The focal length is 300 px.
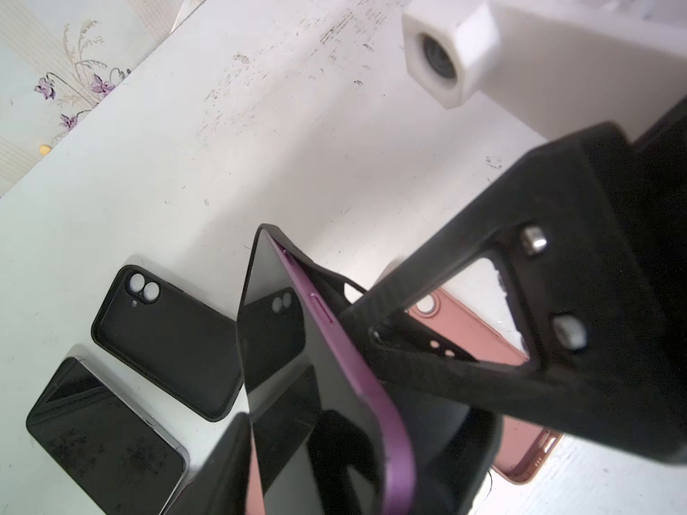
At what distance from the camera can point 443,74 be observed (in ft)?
0.398

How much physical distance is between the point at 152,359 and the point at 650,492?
37.8 cm

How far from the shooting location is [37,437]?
0.239 metres

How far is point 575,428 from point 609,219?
0.044m

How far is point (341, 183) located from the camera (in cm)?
28.2

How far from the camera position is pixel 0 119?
0.283 metres

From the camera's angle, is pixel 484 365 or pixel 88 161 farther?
pixel 88 161

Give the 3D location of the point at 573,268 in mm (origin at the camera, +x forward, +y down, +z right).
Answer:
(76, 2, 52)

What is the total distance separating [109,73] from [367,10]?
0.311m

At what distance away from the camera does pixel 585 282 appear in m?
0.075

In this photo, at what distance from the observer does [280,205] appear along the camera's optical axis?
0.280 meters

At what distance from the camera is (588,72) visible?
0.311 ft

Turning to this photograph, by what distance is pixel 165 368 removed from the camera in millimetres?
249

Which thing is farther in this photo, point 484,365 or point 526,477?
point 526,477

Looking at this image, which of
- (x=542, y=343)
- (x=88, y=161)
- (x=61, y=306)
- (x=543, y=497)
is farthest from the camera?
(x=88, y=161)

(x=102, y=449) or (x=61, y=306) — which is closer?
(x=102, y=449)

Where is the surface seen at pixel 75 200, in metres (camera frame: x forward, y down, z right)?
(0.293, -0.057, -0.289)

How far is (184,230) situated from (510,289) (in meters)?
0.279

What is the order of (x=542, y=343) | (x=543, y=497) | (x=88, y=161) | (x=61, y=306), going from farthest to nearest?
(x=88, y=161), (x=61, y=306), (x=543, y=497), (x=542, y=343)

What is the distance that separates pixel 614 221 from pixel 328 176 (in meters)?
0.233

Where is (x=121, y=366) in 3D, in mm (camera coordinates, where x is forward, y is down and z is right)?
(254, 93, -203)

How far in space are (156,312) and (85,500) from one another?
15.6 cm

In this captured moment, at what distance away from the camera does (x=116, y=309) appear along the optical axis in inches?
10.27
